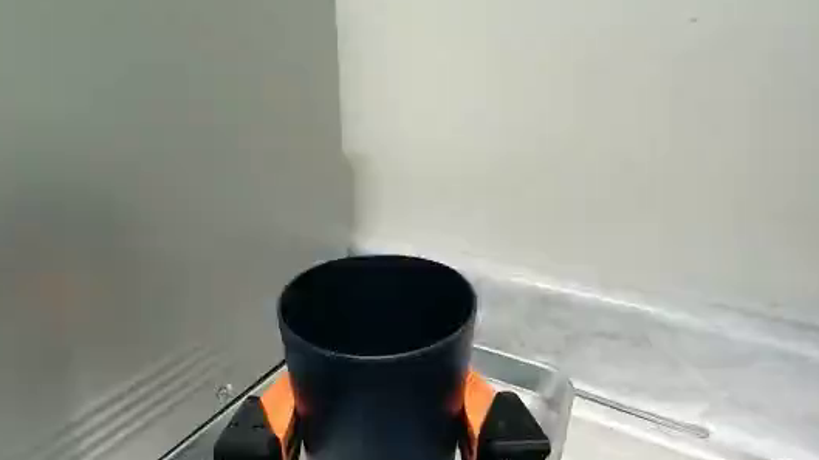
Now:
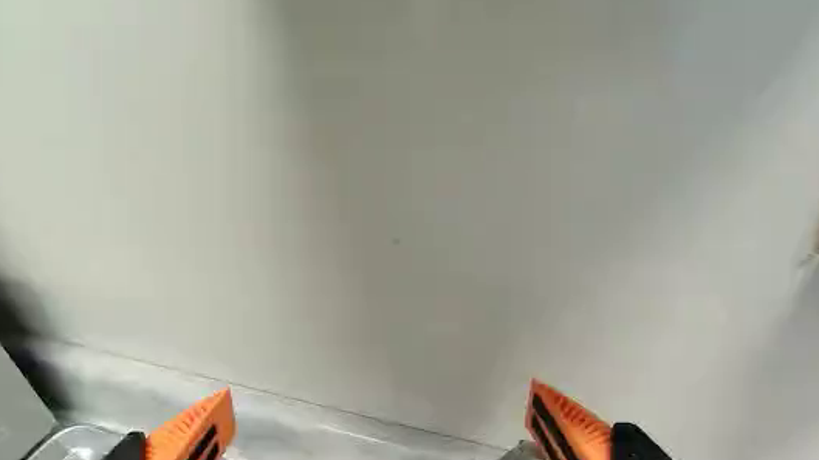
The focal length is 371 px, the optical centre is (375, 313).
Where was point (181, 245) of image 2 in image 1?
[609, 61]
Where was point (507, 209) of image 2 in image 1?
out of view
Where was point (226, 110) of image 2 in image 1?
out of view
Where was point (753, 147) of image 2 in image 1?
out of view
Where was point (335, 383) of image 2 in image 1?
[754, 261]
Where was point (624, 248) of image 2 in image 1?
out of view
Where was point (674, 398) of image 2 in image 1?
out of view
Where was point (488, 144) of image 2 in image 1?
out of view
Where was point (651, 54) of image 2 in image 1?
out of view
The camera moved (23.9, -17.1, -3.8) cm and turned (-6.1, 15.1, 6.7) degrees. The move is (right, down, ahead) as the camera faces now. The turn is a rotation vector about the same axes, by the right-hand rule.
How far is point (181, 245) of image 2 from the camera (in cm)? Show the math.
In image 1: (609, 61)
Lens distortion: small
Corrected for the turn = (609, 61) rotated by (6.1, -15.1, -6.7) degrees = (472, 12)
Parallax in x = 472 - 181 = 291 px
Pixels from centre = 472 - 375 = 97 px
Depth = (focal length * move right - pixels from centre * move ahead) / parallax = (371 * 23.9 - 97 * (-3.8)) / 291 = (8866.9 - (-368.6)) / 291 = 9235.5 / 291 = 31.7 cm
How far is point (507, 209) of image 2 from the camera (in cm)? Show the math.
In image 1: out of view, so can't triangulate
Estimated depth ≈ 23.3 cm
